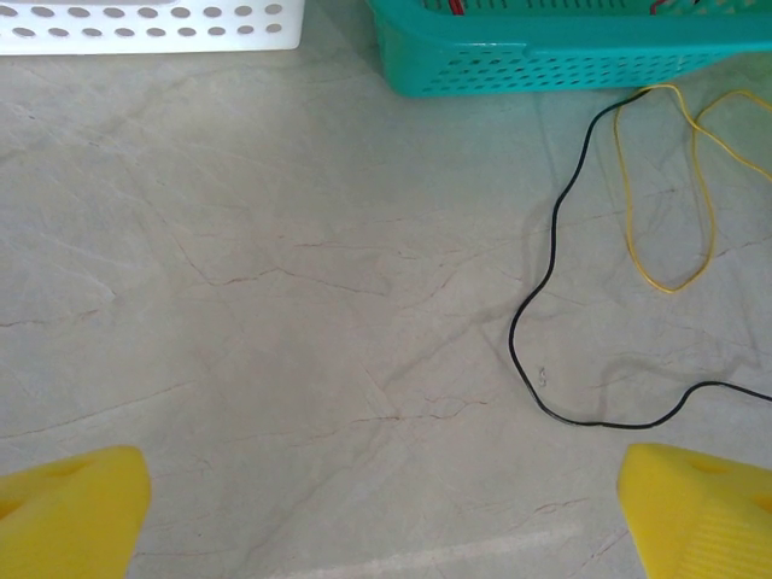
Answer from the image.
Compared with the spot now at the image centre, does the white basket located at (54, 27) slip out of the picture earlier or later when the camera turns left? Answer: Later.
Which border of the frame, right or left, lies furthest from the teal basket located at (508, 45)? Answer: Left.
